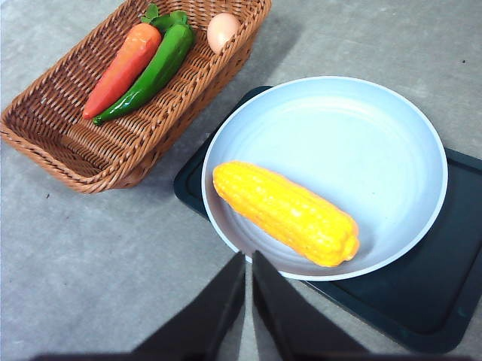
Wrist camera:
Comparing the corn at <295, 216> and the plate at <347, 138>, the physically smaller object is the corn.
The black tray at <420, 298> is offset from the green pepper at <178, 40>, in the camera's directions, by 20.2 cm to the right, 24.5 cm down and 15.5 cm back.
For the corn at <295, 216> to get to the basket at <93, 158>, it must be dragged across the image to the left.
